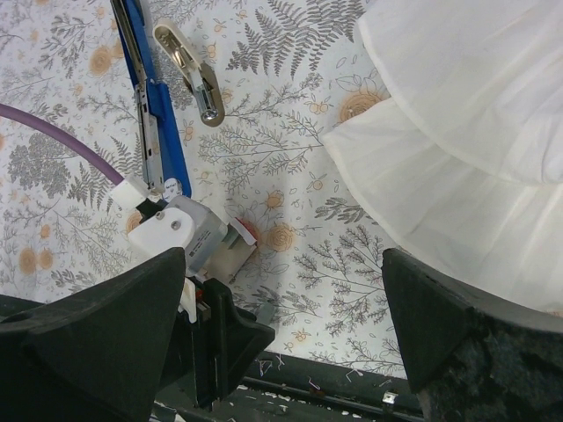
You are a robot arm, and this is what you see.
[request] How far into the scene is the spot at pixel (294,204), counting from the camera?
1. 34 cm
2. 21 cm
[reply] 1.
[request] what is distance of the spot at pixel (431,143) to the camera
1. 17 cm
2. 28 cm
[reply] 2.
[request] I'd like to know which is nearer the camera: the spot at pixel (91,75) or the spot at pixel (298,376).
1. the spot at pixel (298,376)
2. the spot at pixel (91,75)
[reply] 1.
